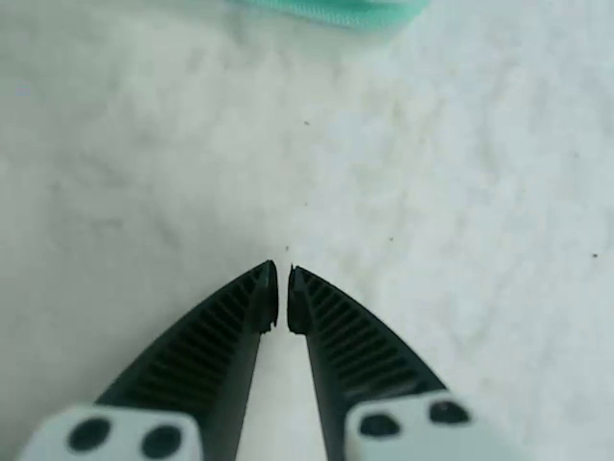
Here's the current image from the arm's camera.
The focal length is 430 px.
the spot at pixel (x=349, y=391) camera depth: 8.8 cm
lens-to-spot at pixel (x=332, y=386) distance: 9.1 cm
measured depth of the spot at pixel (x=182, y=124): 17.5 cm
viewer distance to the spot at pixel (x=38, y=339): 15.5 cm
greater camera distance (the spot at pixel (x=234, y=44), the spot at pixel (x=62, y=312)): the spot at pixel (x=234, y=44)
the spot at pixel (x=216, y=222) observed depth: 17.5 cm
